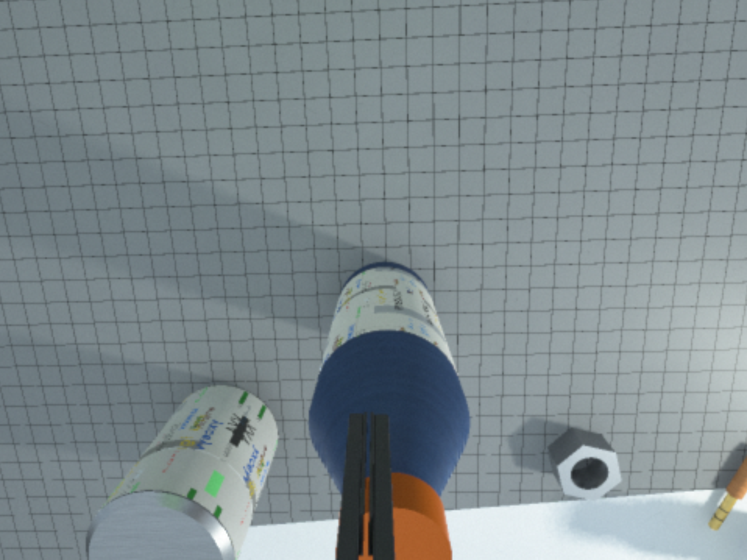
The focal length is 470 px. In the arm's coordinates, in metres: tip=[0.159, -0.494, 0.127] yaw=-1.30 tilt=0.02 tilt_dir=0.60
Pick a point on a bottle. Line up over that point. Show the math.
Bottle: pixel (401, 384)
Going straight down, the gripper lands at: (371, 361)
Offset right in the picture ≈ 0.011 m
Offset up in the picture ≈ -0.003 m
Picture right, in the arm's axes = (cos(yaw), sin(yaw)) = (cos(-1.30), sin(-1.30)) = (0.267, -0.964)
Picture up, in the arm's axes = (-sin(yaw), cos(yaw)) = (0.964, 0.267)
Move = offset right × picture right + offset up × picture up = 0.011 × (0.267, -0.964) + (-0.003) × (0.964, 0.267) = (0.000, -0.011) m
New position = tip + move = (0.159, -0.494) + (0.000, -0.011) = (0.159, -0.505) m
Distance to move = √(0.000² + (-0.011)²) = 0.011 m
Lined up before the move (within 0.02 m)? 0.011 < 0.02, so yes
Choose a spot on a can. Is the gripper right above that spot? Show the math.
Can: pixel (191, 484)
Going straight down, the gripper lands at: (371, 361)
Offset right in the picture ≈ -0.087 m
Offset up in the picture ≈ -0.089 m
Picture right, in the arm's axes = (cos(yaw), sin(yaw)) = (cos(-1.30), sin(-1.30)) = (0.267, -0.964)
Picture up, in the arm's axes = (-sin(yaw), cos(yaw)) = (0.964, 0.267)
Move = offset right × picture right + offset up × picture up = -0.087 × (0.267, -0.964) + (-0.089) × (0.964, 0.267) = (-0.109, 0.060) m
New position = tip + move = (0.159, -0.494) + (-0.109, 0.060) = (0.050, -0.434) m
Distance to move = √((-0.109)² + 0.060²) = 0.124 m
Lined up (within 0.02 m)? 0.124 ≥ 0.02, so no
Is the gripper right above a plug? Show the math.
Plug: pixel (738, 485)
Going straight down, the gripper lands at: (371, 361)
Offset right in the picture ≈ 0.255 m
Offset up in the picture ≈ -0.147 m
Picture right, in the arm's axes = (cos(yaw), sin(yaw)) = (cos(-1.30), sin(-1.30)) = (0.267, -0.964)
Picture up, in the arm's axes = (-sin(yaw), cos(yaw)) = (0.964, 0.267)
Move = offset right × picture right + offset up × picture up = 0.255 × (0.267, -0.964) + (-0.147) × (0.964, 0.267) = (-0.074, -0.285) m
New position = tip + move = (0.159, -0.494) + (-0.074, -0.285) = (0.085, -0.779) m
Distance to move = √((-0.074)² + (-0.285)²) = 0.294 m
Lined up (within 0.02 m)? 0.294 ≥ 0.02, so no
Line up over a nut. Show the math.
Nut: pixel (590, 474)
Going straight down, the gripper lands at: (371, 361)
Offset right in the picture ≈ 0.154 m
Offset up in the picture ≈ -0.142 m
Picture right, in the arm's axes = (cos(yaw), sin(yaw)) = (cos(-1.30), sin(-1.30)) = (0.267, -0.964)
Picture up, in the arm's axes = (-sin(yaw), cos(yaw)) = (0.964, 0.267)
Move = offset right × picture right + offset up × picture up = 0.154 × (0.267, -0.964) + (-0.142) × (0.964, 0.267) = (-0.096, -0.186) m
New position = tip + move = (0.159, -0.494) + (-0.096, -0.186) = (0.063, -0.680) m
Distance to move = √((-0.096)² + (-0.186)²) = 0.209 m
Lined up before the move (within 0.02 m)? 0.209 ≥ 0.02, so no
